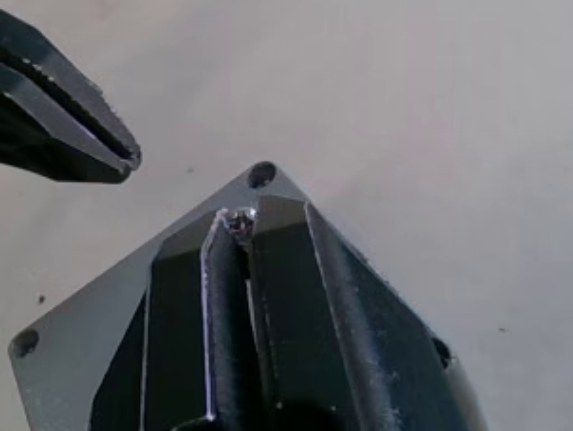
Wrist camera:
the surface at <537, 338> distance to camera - 8.0 in
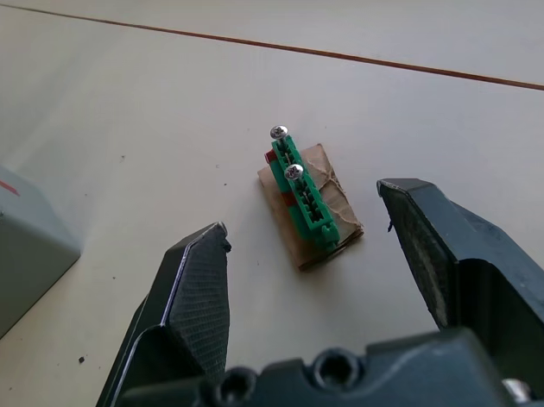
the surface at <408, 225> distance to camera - 3.3 in
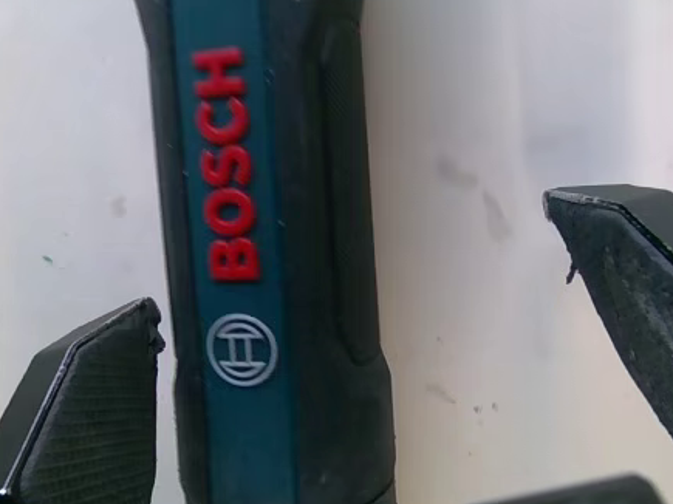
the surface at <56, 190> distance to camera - 4.7 in
